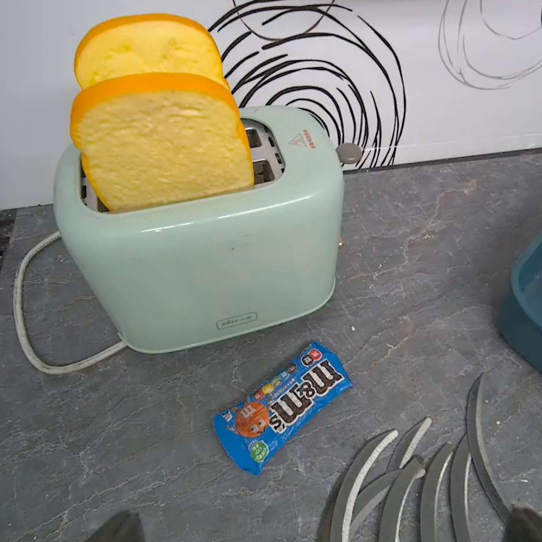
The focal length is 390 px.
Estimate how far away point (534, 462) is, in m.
0.360
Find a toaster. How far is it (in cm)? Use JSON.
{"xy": [206, 270], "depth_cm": 30.9}
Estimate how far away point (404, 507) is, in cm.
33.4
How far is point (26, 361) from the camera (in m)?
0.385
